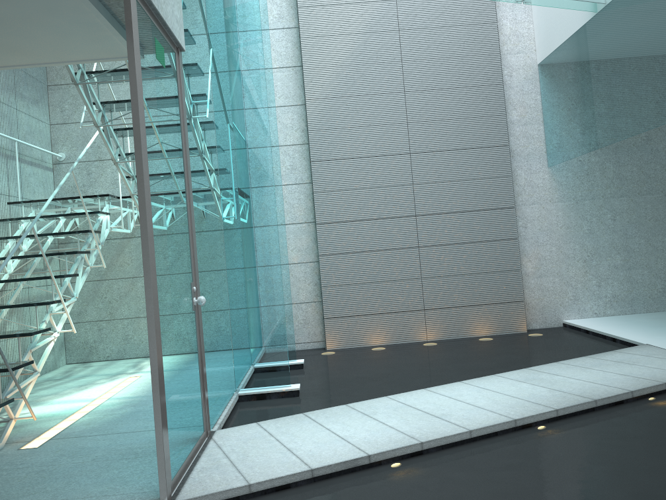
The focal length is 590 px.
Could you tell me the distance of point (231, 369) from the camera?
13.0 ft

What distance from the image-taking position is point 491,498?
221 cm

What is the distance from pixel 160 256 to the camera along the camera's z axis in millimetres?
2437

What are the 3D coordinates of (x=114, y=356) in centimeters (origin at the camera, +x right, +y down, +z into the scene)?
(-219, 106, 590)

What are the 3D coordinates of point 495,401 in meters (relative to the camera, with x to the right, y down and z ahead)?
(0.90, 0.83, 3.26)

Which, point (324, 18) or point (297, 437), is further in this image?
point (324, 18)

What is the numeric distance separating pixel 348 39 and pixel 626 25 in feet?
8.38

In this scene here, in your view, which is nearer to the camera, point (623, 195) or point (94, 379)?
point (94, 379)

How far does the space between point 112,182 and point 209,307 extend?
3.12 metres

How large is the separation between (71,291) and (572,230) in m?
4.72

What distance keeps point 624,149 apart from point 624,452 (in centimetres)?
435

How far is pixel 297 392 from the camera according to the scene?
4008 millimetres

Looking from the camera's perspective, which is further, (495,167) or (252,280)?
(495,167)

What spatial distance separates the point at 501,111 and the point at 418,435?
399cm

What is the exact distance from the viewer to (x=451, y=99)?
581cm

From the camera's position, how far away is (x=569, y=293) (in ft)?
19.7

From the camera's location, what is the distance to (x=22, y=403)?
3.40 metres

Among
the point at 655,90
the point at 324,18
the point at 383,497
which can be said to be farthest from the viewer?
the point at 324,18

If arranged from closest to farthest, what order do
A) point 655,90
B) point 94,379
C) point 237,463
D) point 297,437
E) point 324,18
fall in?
point 237,463
point 297,437
point 655,90
point 94,379
point 324,18

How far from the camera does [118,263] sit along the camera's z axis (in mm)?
5905

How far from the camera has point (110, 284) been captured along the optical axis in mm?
5903

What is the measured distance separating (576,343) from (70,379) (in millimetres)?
4344

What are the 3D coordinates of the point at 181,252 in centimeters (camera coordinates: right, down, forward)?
(-73, 1, 281)
